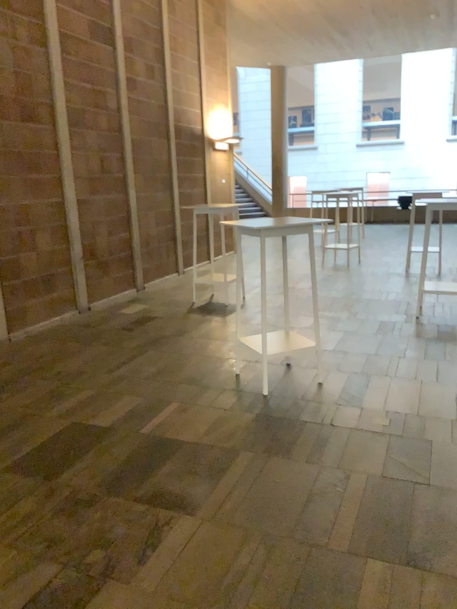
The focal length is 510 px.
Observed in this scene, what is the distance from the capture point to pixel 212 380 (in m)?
3.82

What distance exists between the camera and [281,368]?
3.94m

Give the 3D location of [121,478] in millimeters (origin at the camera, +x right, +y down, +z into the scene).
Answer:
(-554, 900, 2609)

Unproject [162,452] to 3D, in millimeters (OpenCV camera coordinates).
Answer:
(-378, 836, 2848)

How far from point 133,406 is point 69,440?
0.53m

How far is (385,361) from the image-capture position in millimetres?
4070

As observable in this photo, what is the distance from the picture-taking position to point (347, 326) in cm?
489

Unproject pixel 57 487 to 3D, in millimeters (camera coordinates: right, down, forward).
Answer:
(-866, 930, 2559)

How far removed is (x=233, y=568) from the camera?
78.1 inches

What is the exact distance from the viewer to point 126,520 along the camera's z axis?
2.28 metres

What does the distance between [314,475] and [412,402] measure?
1.11 metres

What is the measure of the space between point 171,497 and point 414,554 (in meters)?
1.10

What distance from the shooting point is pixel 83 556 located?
2074 millimetres

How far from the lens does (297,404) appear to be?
133 inches

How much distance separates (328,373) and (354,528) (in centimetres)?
176

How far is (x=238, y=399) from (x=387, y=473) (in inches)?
47.1

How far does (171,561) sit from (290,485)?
72 cm

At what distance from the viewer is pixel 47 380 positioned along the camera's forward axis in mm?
3908
